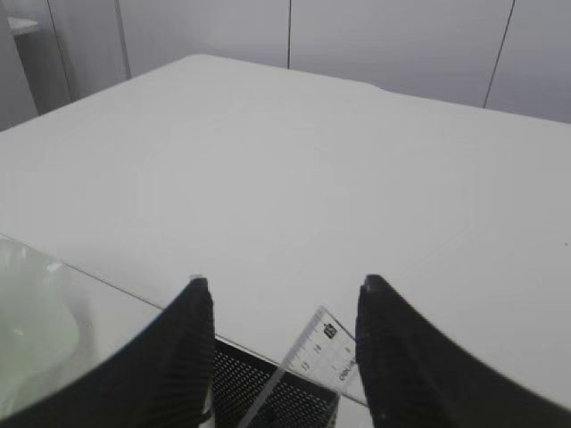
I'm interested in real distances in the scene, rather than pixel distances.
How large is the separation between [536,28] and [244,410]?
0.793 meters

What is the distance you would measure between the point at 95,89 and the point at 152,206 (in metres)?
1.009

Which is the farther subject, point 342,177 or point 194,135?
point 194,135

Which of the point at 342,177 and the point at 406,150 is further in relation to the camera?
the point at 406,150

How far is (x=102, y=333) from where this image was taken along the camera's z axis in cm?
35.0

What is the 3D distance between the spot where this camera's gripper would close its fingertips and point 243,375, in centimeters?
12.1

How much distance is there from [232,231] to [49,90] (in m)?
1.318

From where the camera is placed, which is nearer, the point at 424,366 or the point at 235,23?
the point at 424,366

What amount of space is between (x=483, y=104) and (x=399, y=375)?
874mm

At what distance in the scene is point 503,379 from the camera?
7.2 centimetres

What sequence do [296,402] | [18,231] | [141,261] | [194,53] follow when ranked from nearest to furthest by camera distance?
[296,402] → [141,261] → [18,231] → [194,53]

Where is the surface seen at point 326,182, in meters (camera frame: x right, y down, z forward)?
(0.048, -0.018, 0.543)

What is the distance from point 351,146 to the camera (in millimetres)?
623

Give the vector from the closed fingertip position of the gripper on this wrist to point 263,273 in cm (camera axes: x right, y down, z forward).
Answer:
(-2.1, 4.6, 28.7)

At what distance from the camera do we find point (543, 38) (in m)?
0.758

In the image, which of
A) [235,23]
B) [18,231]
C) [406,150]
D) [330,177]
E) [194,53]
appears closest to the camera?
[18,231]

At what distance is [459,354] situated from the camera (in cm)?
8.0

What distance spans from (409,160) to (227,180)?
0.246 metres

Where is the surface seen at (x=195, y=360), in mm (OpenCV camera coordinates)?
(-20, 35, 95)

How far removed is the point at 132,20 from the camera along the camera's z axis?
1061 mm

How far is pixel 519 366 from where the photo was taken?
33.0 cm

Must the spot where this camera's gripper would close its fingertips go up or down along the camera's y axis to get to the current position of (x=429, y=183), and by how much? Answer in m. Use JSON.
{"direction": "up", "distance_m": 0.043}

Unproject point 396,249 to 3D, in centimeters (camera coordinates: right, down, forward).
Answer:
(11.0, 5.2, 43.9)

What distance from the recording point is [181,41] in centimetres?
103.4

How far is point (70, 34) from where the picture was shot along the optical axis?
128.2 cm

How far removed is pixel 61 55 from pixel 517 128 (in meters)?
1.302

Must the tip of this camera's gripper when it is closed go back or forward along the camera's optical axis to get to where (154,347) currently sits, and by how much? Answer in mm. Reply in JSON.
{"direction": "back", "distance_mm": 40}
